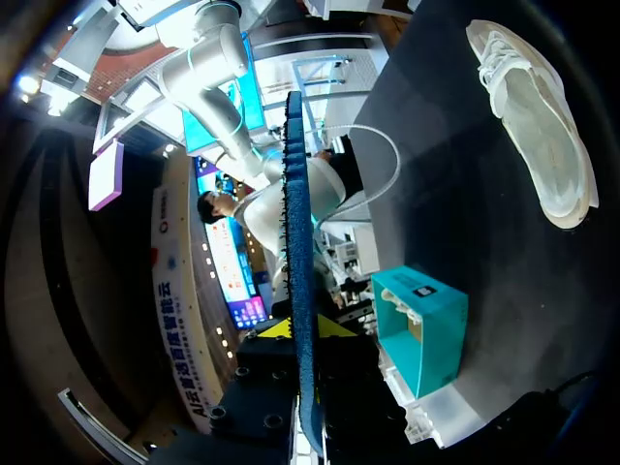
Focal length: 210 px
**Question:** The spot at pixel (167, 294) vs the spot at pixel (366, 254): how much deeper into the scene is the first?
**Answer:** by 6.8 ft

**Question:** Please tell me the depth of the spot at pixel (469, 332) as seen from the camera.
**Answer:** It's 1.1 ft away.

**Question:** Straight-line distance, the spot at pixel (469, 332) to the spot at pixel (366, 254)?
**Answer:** Approximately 7.3 ft.

